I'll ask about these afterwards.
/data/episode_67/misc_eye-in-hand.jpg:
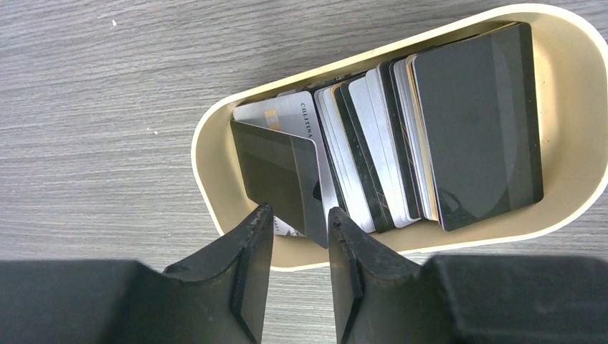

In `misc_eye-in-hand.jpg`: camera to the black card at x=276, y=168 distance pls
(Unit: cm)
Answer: 16.4
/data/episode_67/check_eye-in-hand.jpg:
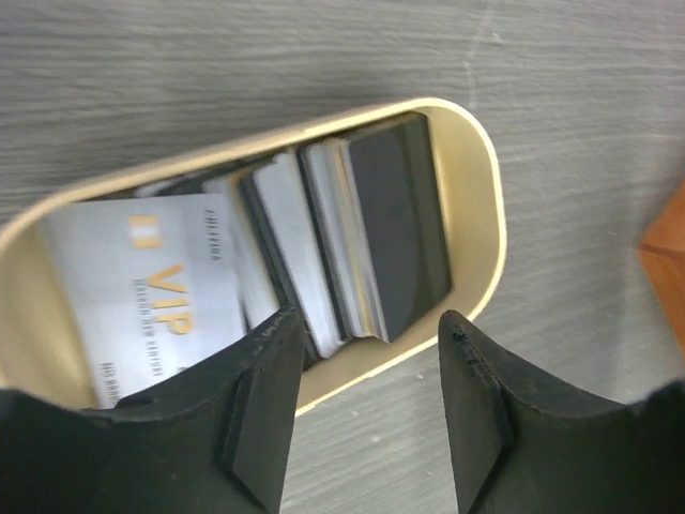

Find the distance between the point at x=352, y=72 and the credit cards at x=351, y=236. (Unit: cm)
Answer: 7.5
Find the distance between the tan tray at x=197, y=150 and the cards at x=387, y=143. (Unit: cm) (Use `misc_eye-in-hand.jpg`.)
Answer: 9.6
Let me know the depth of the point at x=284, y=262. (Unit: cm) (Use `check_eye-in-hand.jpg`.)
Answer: 17.9
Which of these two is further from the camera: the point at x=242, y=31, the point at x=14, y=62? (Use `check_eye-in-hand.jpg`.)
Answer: point at x=242, y=31
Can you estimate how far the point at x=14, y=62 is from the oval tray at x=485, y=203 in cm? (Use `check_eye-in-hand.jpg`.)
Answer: 17.9
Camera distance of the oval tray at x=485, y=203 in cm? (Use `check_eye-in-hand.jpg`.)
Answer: 20.4
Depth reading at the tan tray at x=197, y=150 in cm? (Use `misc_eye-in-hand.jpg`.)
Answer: 15.8
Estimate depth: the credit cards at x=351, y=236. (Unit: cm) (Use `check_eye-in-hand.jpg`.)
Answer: 18.1
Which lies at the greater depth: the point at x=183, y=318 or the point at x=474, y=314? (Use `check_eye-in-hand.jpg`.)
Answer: point at x=474, y=314
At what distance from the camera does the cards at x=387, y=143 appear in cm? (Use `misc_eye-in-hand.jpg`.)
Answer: 15.6
